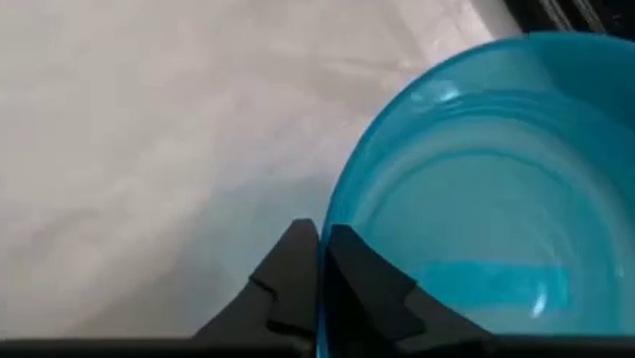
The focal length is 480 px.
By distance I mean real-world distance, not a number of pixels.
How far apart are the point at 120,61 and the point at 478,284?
0.121m

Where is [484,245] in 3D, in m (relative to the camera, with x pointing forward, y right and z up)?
(0.141, 0.046, -0.019)

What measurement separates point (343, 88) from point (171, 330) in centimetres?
12.5

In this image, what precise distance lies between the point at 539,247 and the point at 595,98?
0.144 ft

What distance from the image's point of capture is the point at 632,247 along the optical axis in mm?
150

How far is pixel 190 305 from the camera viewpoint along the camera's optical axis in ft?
0.396

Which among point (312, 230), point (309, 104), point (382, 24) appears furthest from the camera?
point (382, 24)

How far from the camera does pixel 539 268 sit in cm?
14.6

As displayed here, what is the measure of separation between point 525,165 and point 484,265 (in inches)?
1.21

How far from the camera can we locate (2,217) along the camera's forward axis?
0.322ft

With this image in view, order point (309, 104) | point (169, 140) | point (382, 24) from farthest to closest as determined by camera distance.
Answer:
1. point (382, 24)
2. point (309, 104)
3. point (169, 140)

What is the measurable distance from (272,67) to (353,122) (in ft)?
0.139

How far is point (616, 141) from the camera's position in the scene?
0.144m

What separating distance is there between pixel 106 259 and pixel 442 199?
8.9 centimetres

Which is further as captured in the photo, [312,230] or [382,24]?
[382,24]

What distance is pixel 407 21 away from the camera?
0.882 ft

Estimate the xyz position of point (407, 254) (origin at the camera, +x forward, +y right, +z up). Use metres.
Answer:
(0.133, 0.024, -0.020)

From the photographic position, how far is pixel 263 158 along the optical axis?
0.516 ft

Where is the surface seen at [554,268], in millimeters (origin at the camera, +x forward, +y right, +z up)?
(147, 68, -26)

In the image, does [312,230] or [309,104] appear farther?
[309,104]

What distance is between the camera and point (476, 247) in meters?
0.140

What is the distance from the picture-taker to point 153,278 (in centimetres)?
11.7

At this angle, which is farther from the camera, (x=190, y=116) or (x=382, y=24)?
(x=382, y=24)
